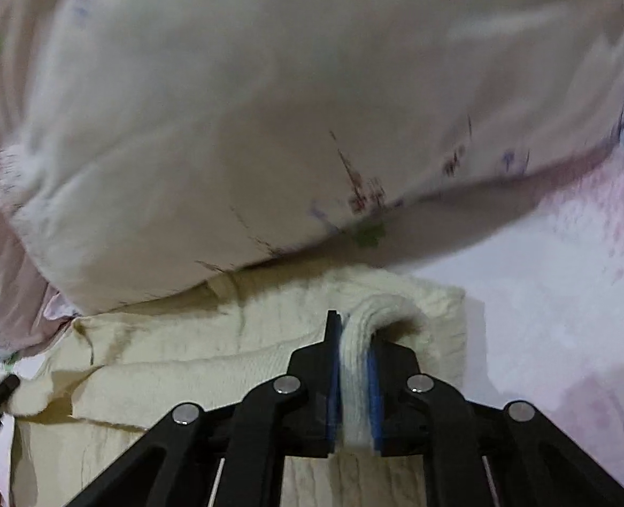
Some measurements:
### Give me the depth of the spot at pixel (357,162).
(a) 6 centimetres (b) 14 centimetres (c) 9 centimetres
b

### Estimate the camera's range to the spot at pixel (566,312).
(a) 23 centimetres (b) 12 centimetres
b

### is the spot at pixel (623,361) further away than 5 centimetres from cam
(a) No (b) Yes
b

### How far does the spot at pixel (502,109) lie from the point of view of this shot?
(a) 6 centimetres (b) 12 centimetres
b

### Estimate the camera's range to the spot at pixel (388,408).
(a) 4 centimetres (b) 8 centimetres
b

